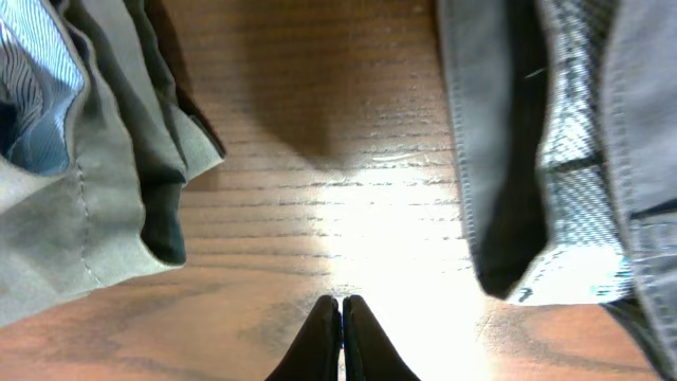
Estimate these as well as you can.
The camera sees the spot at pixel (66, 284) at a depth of 0.100 m.
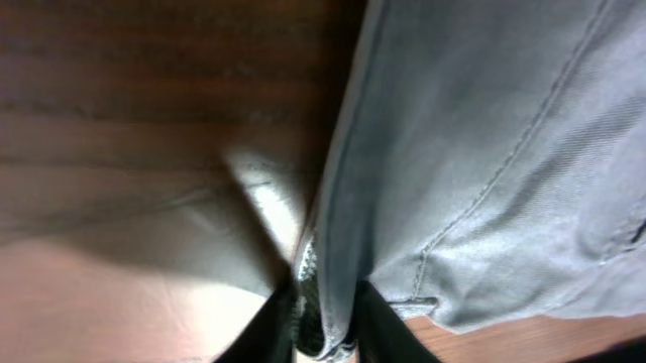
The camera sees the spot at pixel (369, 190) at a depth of 0.077 m.
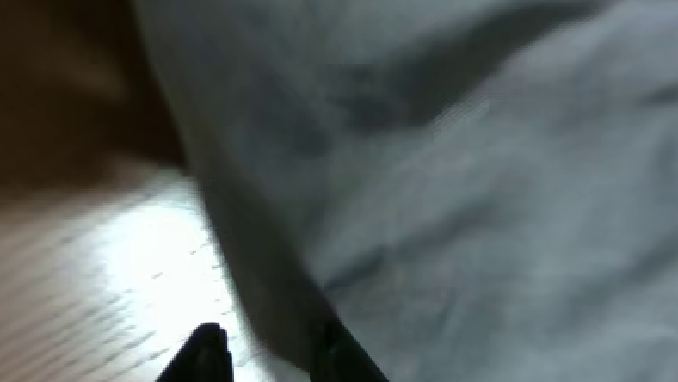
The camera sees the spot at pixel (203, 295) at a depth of 0.135 m.
